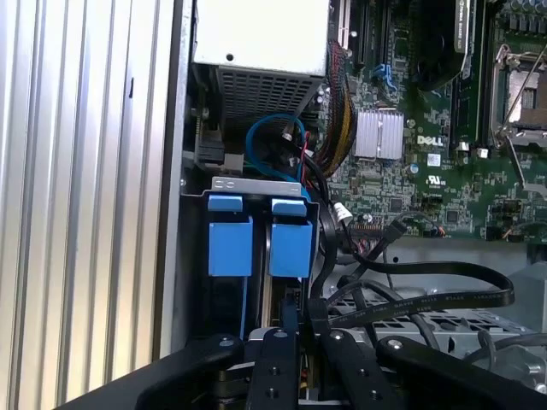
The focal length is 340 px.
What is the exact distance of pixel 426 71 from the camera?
0.919 feet

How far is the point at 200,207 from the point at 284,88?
0.246 feet

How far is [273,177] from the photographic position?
0.226 metres

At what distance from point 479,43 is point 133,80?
1.031 ft

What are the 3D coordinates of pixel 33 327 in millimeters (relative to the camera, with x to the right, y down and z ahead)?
(-213, 105, 296)

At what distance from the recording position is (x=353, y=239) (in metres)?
0.308

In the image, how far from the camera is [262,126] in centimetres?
23.0

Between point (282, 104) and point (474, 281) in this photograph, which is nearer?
point (282, 104)

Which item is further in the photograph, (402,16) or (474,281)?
(474,281)

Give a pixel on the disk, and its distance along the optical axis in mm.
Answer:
(291, 248), 166 mm

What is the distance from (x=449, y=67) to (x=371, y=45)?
8.4 centimetres

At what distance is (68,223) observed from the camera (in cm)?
30.0

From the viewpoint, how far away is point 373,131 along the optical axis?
30.4 cm

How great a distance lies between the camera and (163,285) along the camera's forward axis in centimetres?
14.8

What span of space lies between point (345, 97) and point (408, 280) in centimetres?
19.7

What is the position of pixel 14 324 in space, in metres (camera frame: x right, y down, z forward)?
(-0.228, 0.102, 0.294)

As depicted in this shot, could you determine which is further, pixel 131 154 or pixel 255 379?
pixel 131 154

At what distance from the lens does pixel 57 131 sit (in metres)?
0.299
